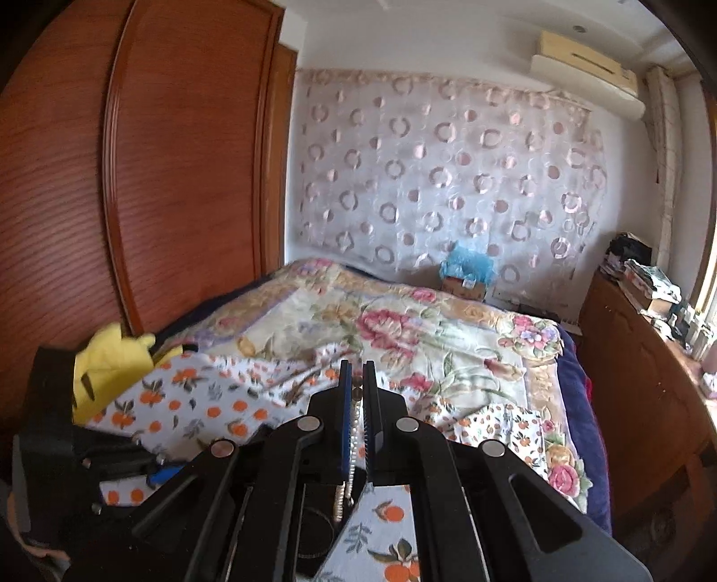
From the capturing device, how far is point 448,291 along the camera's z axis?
1.71 metres

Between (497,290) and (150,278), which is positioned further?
(497,290)

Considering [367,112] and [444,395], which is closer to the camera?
[444,395]

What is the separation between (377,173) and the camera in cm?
181.0

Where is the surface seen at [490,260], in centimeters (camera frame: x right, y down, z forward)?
(91.8, -28.4, 174.1)

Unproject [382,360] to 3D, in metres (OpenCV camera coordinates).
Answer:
(0.082, 0.190, 0.885)

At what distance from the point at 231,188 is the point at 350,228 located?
118.3cm

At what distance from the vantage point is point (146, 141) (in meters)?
0.55

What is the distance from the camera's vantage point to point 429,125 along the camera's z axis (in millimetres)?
1528

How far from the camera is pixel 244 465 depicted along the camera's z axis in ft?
0.21

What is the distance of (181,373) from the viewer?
14.83 inches

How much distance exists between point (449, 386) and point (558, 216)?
1478 mm

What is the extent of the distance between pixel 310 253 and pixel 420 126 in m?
1.34

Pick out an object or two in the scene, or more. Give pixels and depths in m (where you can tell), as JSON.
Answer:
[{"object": "wooden wardrobe", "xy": [135, 179], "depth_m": 0.572}, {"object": "necklace", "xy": [354, 430]}]

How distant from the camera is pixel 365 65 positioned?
4.788ft

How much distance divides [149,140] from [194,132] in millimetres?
194

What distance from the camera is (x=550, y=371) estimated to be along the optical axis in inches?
33.90
